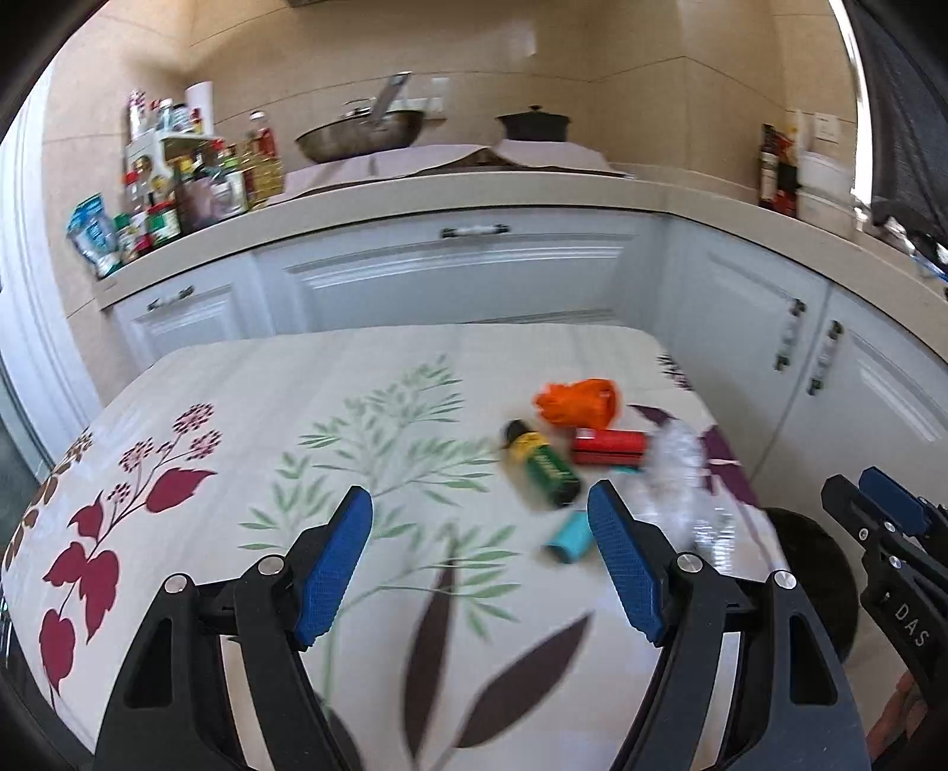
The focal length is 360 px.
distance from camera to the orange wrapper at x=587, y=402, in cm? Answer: Approximately 24.2 cm.
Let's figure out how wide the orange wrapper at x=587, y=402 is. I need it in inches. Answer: Approximately 1.2 in.
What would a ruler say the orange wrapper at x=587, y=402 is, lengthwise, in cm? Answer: Approximately 6.1 cm.
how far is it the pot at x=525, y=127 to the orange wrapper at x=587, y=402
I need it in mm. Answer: Approximately 804 mm.
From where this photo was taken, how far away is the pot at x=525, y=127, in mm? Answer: Approximately 699 mm.
